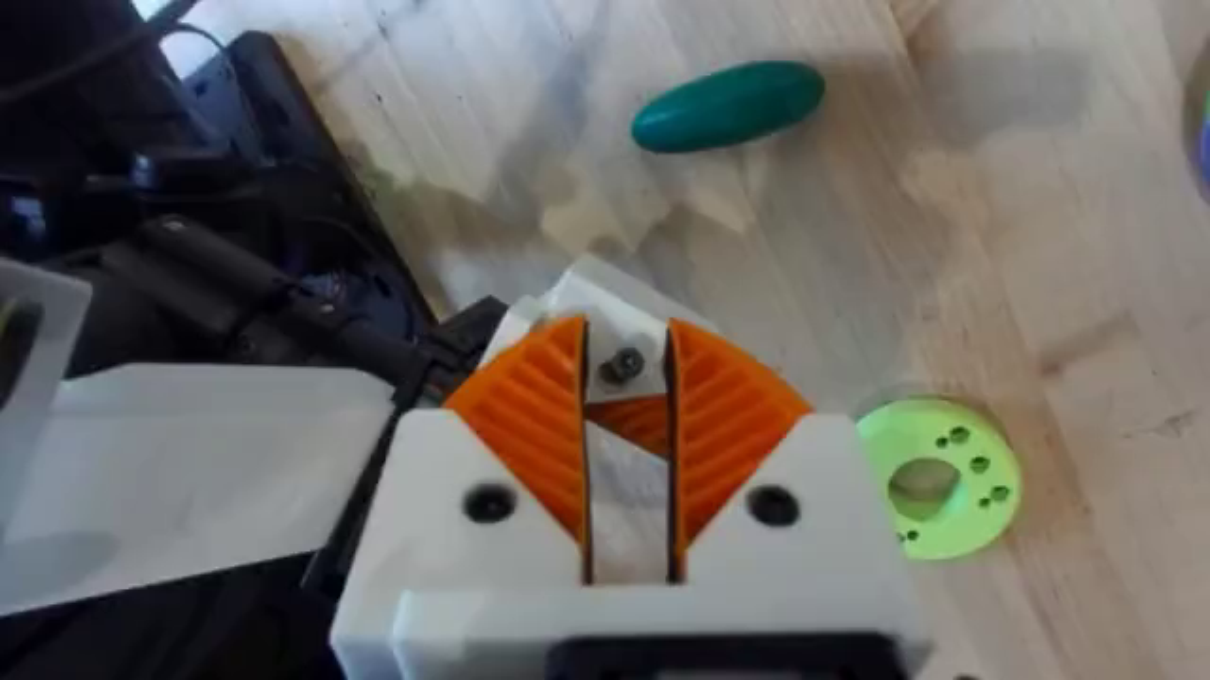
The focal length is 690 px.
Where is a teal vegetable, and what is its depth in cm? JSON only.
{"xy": [728, 102], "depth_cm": 30.7}
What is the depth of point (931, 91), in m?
0.311
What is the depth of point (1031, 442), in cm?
34.9
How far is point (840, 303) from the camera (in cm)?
35.1
